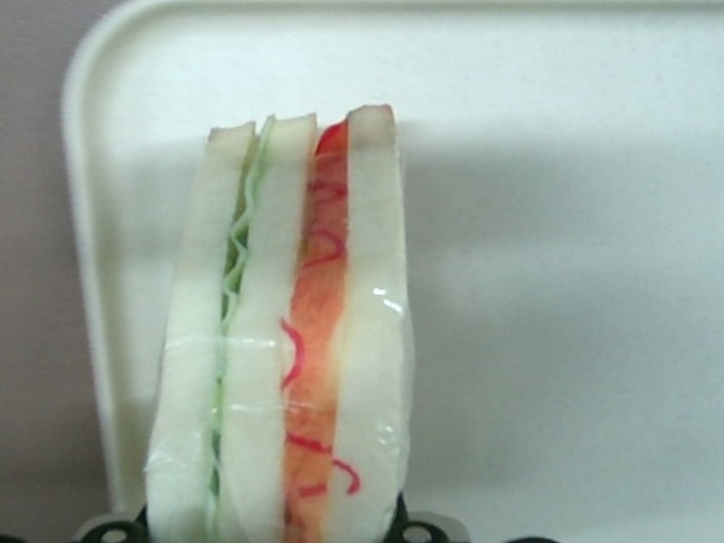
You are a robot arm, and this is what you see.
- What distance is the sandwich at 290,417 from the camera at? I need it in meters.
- 0.112 meters
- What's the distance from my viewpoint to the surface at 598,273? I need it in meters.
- 0.204 meters
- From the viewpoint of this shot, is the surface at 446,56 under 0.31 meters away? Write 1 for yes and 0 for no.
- 1
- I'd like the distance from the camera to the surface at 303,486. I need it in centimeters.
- 10.8 centimeters
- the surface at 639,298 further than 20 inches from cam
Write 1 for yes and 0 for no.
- 0
